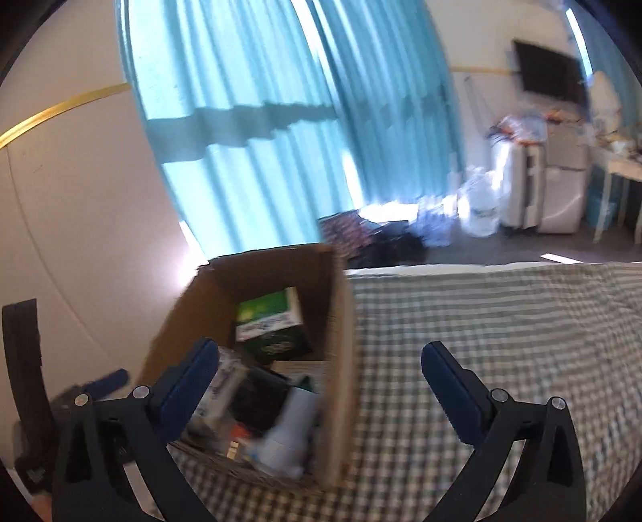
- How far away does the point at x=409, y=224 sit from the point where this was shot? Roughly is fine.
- Close to 1.7 meters.
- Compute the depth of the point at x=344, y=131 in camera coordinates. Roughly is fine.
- Maybe 1.7 meters.
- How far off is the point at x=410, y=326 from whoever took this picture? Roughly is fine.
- 0.3 meters.
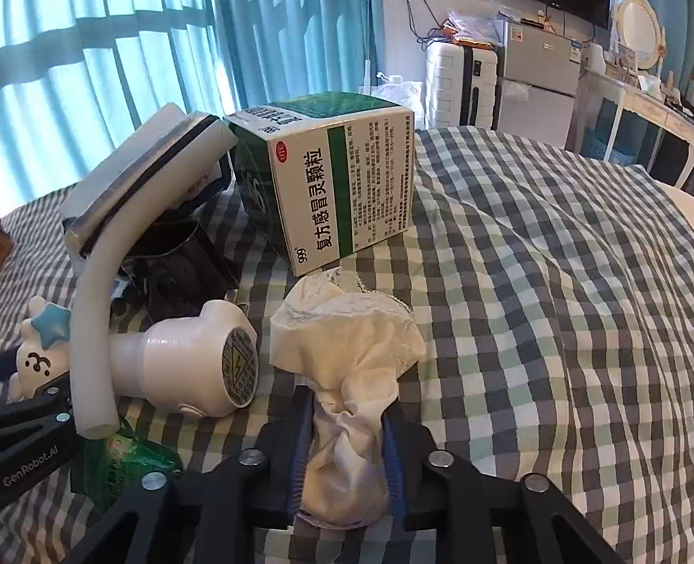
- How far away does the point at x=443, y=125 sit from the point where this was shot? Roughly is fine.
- Close to 1.3 meters.
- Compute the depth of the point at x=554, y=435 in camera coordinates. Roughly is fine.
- Maybe 0.1 meters.
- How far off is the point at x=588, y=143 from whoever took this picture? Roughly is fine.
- 1.3 meters.
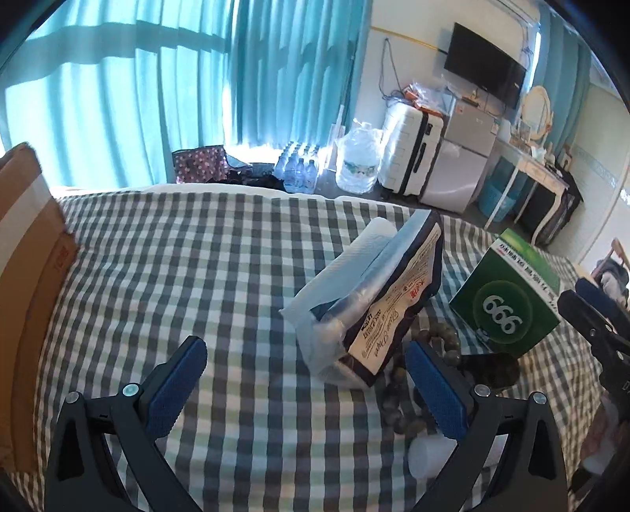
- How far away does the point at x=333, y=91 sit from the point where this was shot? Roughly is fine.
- Close to 1.4 meters.
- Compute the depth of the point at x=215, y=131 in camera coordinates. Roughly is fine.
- Maybe 1.4 meters.
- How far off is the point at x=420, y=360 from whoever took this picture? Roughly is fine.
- 0.1 meters.
